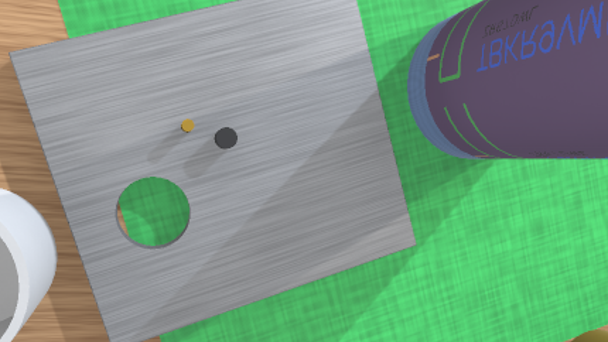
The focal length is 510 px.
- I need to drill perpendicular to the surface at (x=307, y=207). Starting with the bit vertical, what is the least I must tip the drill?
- about 0°
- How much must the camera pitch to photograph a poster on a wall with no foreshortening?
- about 74°
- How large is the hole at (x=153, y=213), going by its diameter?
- about 0.03 metres
